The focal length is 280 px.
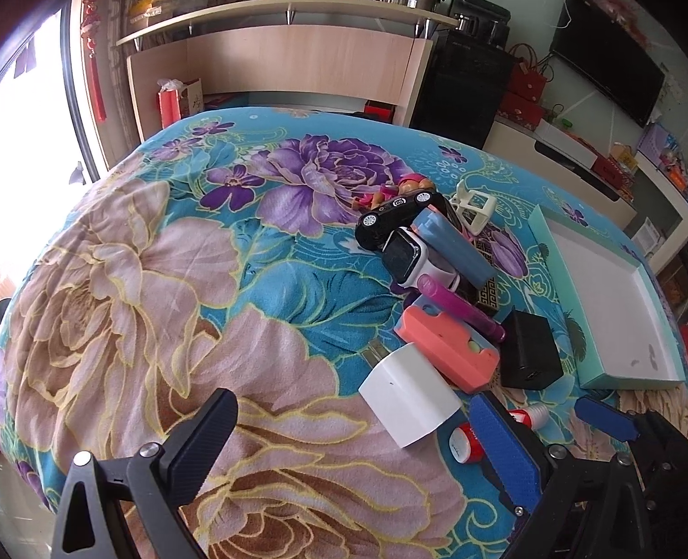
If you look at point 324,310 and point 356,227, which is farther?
point 356,227

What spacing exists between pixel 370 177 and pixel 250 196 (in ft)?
0.437

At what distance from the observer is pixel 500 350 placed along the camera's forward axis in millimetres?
180

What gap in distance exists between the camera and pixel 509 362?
0.532ft

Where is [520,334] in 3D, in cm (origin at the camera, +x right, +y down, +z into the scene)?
(12.2, 3.5, 16.2)

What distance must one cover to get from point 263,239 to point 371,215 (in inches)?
3.40

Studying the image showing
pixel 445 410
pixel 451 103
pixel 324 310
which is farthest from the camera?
pixel 451 103

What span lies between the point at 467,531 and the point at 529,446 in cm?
10.2

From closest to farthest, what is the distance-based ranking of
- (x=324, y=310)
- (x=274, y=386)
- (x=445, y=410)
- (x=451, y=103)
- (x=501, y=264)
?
(x=445, y=410) → (x=274, y=386) → (x=324, y=310) → (x=501, y=264) → (x=451, y=103)

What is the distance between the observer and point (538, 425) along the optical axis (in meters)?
0.130

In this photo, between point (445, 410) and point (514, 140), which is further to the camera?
point (514, 140)

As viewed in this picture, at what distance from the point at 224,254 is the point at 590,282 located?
412 millimetres

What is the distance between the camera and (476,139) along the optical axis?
112.7 cm

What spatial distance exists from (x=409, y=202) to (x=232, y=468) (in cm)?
20.6

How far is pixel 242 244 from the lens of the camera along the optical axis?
210 millimetres

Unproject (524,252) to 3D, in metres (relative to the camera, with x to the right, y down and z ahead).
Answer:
(0.202, -0.035, 0.265)

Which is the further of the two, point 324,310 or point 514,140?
point 514,140

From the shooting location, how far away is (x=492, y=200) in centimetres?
26.5

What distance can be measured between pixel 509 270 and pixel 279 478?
0.261 meters

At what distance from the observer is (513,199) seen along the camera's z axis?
0.330 metres

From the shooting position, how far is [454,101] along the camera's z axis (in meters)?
1.007

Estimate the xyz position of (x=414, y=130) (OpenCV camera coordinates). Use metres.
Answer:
(0.114, -0.253, 0.411)

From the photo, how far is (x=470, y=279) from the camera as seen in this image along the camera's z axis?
180mm
